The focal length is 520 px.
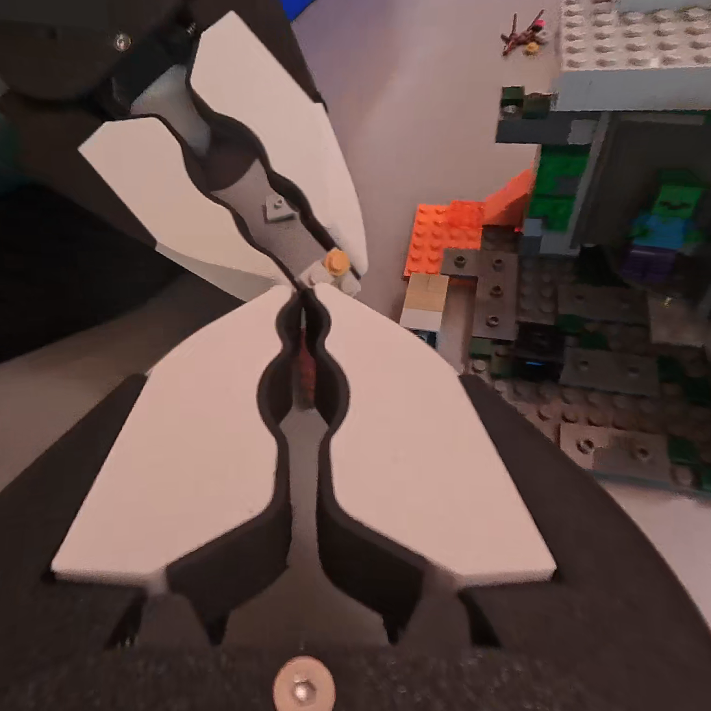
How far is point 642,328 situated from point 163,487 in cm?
19.7

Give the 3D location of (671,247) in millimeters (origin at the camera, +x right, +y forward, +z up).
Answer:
(115, 205, 41)

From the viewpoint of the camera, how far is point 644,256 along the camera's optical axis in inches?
8.38

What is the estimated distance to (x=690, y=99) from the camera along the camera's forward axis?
0.511 feet

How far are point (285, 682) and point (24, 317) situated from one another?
0.241 m

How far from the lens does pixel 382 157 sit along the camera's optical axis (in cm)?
29.6

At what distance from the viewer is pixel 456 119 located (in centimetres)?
30.7

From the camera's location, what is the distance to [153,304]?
251mm

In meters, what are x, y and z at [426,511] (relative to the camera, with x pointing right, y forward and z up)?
(0.009, 0.074, -0.021)

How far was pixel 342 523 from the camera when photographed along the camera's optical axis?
0.071 m

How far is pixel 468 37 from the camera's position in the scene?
0.357 m

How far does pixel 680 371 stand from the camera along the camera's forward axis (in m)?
0.201

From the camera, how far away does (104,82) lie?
15.5 centimetres

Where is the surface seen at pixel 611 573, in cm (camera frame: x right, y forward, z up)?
(3.0, 6.9, -2.6)
